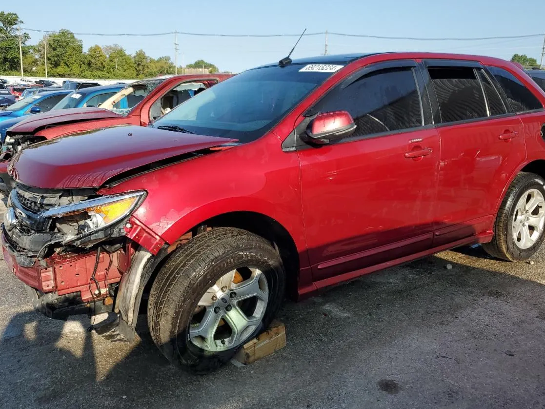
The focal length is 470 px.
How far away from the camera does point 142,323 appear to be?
3.43 metres

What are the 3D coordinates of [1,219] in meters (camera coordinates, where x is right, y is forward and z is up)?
(-3.52, 6.15, -0.19)

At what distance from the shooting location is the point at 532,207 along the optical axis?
179 inches

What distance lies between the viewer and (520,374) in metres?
2.84

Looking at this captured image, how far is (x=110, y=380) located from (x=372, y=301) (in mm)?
2036

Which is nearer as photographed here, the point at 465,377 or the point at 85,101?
the point at 465,377

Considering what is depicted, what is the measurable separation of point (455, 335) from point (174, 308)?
1.96 m

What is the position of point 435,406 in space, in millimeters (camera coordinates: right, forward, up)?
(865, 2548, -1073)

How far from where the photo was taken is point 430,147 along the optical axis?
11.6 ft

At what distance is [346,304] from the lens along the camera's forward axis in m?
3.76

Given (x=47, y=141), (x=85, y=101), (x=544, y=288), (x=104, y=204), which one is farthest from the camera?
(x=85, y=101)

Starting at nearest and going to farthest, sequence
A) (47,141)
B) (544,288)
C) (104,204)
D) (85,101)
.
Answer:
(104,204) < (47,141) < (544,288) < (85,101)

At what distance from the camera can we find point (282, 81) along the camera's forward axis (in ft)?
11.6

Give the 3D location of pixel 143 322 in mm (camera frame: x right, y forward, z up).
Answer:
(-935, 3455, -855)

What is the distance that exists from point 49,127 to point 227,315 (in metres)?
4.24

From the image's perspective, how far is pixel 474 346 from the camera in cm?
314

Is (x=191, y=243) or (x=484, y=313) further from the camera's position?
(x=484, y=313)

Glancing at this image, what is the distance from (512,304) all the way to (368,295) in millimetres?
1105

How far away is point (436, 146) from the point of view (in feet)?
11.7

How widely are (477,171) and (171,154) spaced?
8.52ft

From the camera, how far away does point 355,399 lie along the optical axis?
2.62 meters

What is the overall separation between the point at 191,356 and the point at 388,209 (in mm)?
1674
